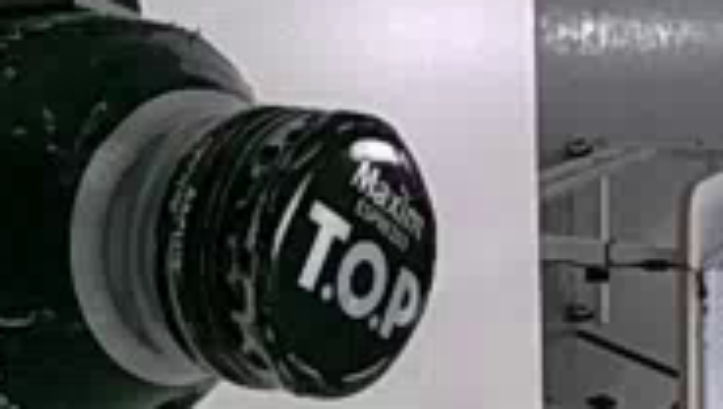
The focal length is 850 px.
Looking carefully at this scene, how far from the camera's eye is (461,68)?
0.37 metres

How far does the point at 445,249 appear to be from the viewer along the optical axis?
364mm

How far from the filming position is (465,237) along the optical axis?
0.38 meters

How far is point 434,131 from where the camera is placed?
0.35m

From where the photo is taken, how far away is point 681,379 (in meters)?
1.00

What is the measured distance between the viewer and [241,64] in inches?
10.61

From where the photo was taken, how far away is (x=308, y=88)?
11.56 inches

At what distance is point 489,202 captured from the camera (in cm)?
39.2
